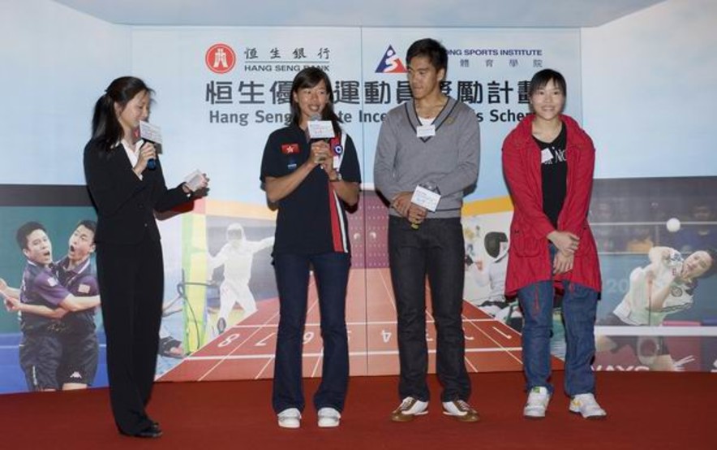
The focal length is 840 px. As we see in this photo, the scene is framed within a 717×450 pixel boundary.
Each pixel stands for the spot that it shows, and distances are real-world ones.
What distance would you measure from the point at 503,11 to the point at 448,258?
2096 millimetres

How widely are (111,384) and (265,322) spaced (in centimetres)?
185

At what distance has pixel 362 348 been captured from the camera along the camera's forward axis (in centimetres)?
535

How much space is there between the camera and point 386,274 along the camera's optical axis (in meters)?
5.39

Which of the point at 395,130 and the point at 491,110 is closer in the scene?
the point at 395,130

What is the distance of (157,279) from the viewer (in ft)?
11.9

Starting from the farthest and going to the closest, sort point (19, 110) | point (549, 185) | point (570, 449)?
point (19, 110) → point (549, 185) → point (570, 449)

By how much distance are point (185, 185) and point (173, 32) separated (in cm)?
180

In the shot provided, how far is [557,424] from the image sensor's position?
3.66 m

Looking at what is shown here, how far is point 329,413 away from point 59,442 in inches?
45.0

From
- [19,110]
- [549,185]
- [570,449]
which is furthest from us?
[19,110]

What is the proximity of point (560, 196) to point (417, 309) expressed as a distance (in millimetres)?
851

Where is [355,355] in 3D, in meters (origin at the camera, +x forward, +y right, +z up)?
(5.34, -0.02, -0.83)

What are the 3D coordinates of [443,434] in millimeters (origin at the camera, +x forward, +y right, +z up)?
(3518, 356, -877)

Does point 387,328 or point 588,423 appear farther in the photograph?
point 387,328

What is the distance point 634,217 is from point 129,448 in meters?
3.53

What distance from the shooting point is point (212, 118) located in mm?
5316

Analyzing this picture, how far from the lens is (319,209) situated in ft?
12.5

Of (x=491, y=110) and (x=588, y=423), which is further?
(x=491, y=110)

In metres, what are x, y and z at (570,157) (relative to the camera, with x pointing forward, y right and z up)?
(3.90, 0.99, 0.31)

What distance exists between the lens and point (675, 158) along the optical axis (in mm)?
5402

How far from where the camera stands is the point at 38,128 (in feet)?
16.1

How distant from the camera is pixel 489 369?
5.35 metres
